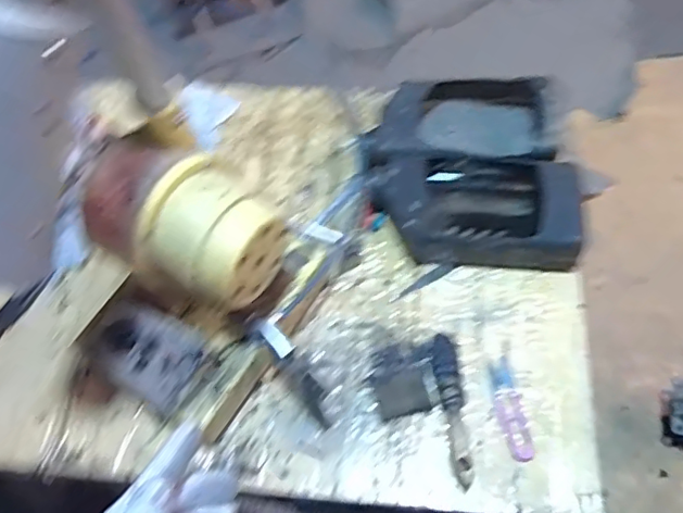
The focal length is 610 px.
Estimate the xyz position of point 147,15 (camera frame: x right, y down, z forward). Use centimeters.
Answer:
(-45.5, -56.3, 142.0)

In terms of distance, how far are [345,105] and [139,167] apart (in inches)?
14.29

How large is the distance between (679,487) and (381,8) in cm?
126.3

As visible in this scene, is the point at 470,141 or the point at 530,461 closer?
the point at 530,461

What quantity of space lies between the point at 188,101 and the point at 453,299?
0.438 metres

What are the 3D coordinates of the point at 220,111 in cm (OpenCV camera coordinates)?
(-15.7, -18.9, 79.1)

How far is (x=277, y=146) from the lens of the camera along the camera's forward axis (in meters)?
0.767

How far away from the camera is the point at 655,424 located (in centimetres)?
104.9

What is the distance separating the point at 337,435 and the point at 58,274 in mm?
366

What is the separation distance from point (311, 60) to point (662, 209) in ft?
2.869

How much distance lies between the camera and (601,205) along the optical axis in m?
1.334

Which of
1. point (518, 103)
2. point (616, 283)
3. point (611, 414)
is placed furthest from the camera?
point (616, 283)

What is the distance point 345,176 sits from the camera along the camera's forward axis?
73.1cm

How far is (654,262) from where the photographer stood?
1.168 m

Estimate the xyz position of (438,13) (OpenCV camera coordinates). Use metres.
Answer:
(0.250, -0.628, 1.568)

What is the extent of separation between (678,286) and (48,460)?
1078 millimetres

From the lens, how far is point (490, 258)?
0.636 m

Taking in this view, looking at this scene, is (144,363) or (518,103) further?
(518,103)

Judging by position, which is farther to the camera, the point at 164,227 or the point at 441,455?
the point at 441,455

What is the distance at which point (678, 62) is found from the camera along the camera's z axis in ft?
4.539

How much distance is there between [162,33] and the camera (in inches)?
57.47

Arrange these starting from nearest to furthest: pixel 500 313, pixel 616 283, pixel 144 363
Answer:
pixel 144 363, pixel 500 313, pixel 616 283

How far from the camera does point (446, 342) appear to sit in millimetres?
611
